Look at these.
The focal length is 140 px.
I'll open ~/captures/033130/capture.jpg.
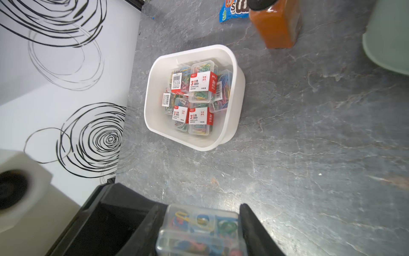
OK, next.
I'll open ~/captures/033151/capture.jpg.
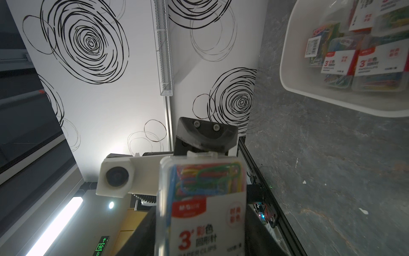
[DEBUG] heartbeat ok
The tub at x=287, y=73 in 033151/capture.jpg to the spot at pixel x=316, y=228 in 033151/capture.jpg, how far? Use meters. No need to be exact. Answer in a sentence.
Taking depth into account, the tub at x=287, y=73 in 033151/capture.jpg and the spot at pixel x=316, y=228 in 033151/capture.jpg are 0.32 metres apart.
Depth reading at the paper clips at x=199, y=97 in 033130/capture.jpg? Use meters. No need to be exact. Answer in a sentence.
The paper clips at x=199, y=97 in 033130/capture.jpg lies at roughly 0.27 metres from the camera.
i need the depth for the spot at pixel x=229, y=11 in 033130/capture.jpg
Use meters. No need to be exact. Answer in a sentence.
Measured from the camera, the spot at pixel x=229, y=11 in 033130/capture.jpg is 0.28 metres away.
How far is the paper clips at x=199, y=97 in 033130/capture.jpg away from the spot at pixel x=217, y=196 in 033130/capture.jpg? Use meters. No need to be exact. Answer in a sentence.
The estimated distance from the spot at pixel x=217, y=196 in 033130/capture.jpg to the paper clips at x=199, y=97 in 033130/capture.jpg is 0.19 metres.
